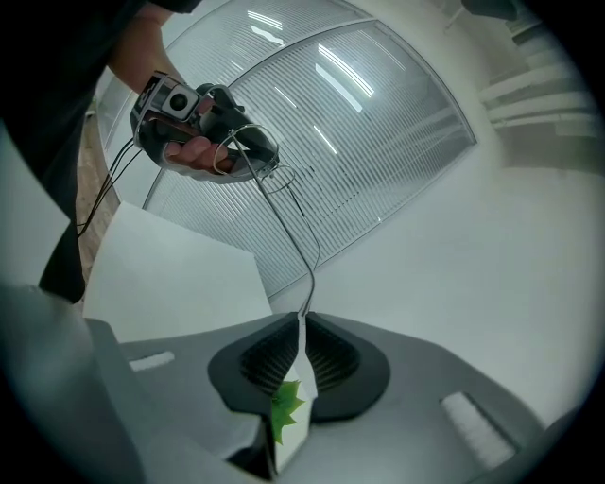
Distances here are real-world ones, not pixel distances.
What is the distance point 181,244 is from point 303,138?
0.634m

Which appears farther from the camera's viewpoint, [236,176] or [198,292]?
[198,292]

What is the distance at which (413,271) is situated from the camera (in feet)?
1.689

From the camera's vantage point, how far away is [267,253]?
72.8 cm

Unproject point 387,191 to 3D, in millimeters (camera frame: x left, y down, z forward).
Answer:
(-423, -246, 632)

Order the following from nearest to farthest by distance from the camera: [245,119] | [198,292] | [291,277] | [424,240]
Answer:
1. [245,119]
2. [198,292]
3. [424,240]
4. [291,277]

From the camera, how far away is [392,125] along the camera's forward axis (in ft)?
1.717

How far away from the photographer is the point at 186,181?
0.593 meters

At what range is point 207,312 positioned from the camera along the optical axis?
11.95 inches

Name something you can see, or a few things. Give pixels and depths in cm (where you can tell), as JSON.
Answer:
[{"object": "blinds", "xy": [359, 142], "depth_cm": 56.3}, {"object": "plant", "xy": [284, 411]}]

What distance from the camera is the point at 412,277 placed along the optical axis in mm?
506

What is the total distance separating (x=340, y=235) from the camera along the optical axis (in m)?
0.701

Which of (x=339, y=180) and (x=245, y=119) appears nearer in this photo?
(x=245, y=119)

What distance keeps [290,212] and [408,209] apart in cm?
58.7

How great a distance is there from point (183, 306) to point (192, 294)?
4.0cm

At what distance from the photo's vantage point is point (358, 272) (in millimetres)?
631

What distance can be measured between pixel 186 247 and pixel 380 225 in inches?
31.07

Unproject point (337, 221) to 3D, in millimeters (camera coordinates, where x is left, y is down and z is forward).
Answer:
(-169, -93, 680)
